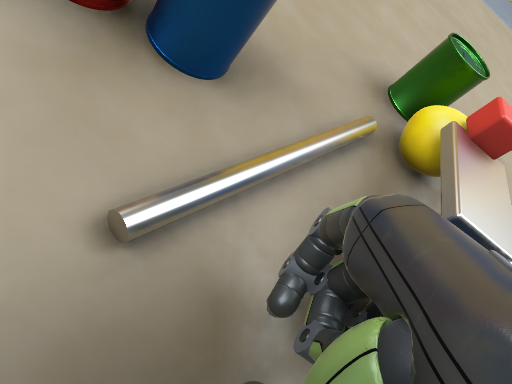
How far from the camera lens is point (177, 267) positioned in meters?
0.194

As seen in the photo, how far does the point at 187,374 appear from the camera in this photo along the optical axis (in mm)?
173

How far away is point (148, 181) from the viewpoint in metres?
0.209

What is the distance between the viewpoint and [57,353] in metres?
0.151

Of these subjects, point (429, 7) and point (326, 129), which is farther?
point (429, 7)

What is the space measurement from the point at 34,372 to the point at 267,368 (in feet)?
0.323

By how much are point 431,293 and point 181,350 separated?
0.120 m

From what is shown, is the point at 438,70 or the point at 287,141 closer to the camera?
the point at 287,141

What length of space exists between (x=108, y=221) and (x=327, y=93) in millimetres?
232

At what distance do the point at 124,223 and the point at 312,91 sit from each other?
0.712 feet

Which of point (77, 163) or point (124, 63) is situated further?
point (124, 63)

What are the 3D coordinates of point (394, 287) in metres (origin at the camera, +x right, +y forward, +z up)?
(0.033, 0.100, -0.023)

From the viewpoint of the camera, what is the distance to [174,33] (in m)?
0.246

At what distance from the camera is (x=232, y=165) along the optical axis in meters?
0.229

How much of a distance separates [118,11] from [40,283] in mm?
178

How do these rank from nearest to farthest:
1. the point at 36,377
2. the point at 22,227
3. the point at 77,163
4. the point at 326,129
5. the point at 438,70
1. the point at 36,377
2. the point at 22,227
3. the point at 77,163
4. the point at 326,129
5. the point at 438,70

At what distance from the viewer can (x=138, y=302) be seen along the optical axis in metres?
0.176

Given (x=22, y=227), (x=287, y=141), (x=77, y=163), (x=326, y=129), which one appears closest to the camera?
(x=22, y=227)

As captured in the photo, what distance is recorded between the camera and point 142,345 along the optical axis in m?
0.168

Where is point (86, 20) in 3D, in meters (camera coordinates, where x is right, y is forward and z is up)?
(-0.098, 0.239, 0.099)

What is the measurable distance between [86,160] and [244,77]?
14.2 cm

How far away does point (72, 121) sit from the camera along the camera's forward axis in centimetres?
20.1

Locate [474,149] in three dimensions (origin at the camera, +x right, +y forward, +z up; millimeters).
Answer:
(160, 305, 31)
